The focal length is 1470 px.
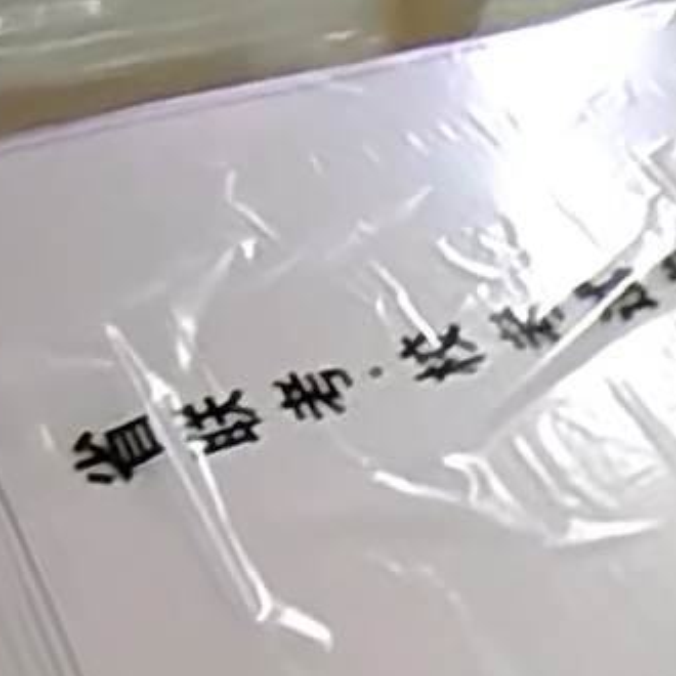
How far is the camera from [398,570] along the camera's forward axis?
36.5cm

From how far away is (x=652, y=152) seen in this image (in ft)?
1.635

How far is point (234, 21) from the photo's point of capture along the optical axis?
799 millimetres

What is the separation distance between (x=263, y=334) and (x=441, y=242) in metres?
0.071

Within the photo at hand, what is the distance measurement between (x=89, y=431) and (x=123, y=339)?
3.9cm

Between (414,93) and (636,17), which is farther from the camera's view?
(636,17)

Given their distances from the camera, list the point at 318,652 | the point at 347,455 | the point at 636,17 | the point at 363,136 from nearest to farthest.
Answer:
the point at 318,652 → the point at 347,455 → the point at 363,136 → the point at 636,17

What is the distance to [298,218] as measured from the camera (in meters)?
0.451

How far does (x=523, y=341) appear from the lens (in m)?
0.424

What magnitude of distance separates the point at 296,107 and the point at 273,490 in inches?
6.36

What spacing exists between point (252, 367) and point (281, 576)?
0.065m

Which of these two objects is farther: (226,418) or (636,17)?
(636,17)

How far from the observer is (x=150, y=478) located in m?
0.376

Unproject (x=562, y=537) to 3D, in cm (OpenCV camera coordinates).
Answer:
(5.6, 5.0, 37.5)

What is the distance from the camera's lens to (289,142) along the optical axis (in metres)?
0.479

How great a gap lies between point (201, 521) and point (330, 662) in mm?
49

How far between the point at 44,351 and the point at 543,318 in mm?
144

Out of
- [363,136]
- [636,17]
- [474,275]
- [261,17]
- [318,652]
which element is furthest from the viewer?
[261,17]

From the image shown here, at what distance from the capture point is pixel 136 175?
458 mm

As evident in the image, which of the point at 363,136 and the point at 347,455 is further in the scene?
the point at 363,136

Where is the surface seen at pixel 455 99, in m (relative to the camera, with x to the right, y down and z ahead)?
(0.041, -0.083, 0.509)

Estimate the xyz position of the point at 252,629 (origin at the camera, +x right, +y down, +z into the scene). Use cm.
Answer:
(-2.0, 6.8, 34.7)

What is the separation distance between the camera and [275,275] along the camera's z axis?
43.4 centimetres
